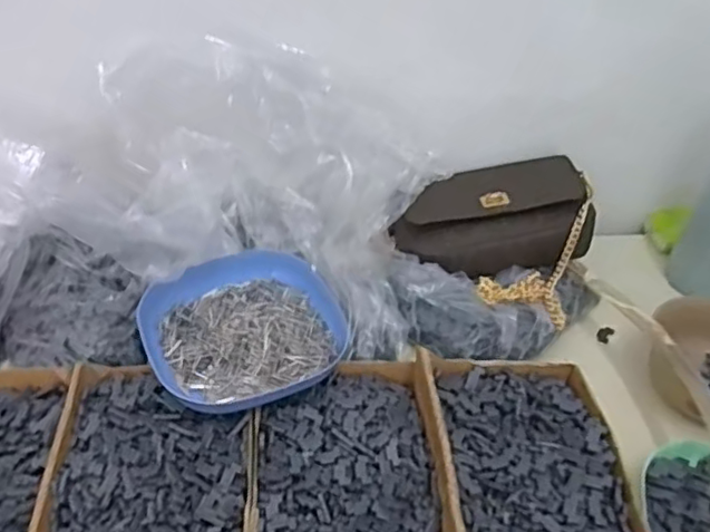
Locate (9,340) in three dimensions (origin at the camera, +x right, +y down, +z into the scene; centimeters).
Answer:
(-27.4, 5.9, 52.0)

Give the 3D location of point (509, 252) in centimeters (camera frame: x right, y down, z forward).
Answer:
(13.2, -1.1, 59.5)

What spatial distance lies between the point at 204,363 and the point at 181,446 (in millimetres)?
69

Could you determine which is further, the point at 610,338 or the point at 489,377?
the point at 610,338

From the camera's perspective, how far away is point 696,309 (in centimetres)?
55.5

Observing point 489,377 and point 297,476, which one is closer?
point 297,476

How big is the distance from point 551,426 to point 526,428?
0.058 ft

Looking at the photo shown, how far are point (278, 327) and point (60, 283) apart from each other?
18.0 cm

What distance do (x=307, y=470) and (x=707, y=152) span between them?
490 millimetres

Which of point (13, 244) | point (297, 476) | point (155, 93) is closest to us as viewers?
point (297, 476)

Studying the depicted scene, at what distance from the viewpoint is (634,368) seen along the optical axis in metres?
0.59

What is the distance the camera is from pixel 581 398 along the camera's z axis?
509mm

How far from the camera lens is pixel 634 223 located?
714 mm

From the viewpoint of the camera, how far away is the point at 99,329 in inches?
19.94

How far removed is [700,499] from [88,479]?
0.40 meters

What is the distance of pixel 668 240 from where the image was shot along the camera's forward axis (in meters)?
0.68

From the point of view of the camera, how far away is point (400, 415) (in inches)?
18.84

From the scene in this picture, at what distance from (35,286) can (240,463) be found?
0.23 meters

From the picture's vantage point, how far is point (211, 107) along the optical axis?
56.4 cm

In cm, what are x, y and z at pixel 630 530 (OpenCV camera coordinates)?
(16.9, 16.3, 42.9)

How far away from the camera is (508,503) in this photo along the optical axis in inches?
17.54

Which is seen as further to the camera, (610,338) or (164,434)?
(610,338)

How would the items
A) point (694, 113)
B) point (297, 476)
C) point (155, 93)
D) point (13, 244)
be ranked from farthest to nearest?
point (694, 113) → point (155, 93) → point (13, 244) → point (297, 476)
